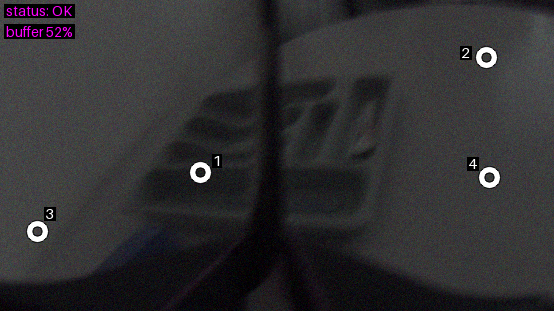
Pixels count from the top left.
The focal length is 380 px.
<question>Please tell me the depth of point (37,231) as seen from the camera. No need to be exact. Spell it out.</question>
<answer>Sixty-two centimetres.</answer>
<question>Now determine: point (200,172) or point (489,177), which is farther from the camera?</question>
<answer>Point (200,172).</answer>
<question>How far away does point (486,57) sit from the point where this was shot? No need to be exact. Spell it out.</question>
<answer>Fifty-three centimetres.</answer>
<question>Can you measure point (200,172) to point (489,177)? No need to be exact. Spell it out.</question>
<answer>Thirty-seven centimetres.</answer>
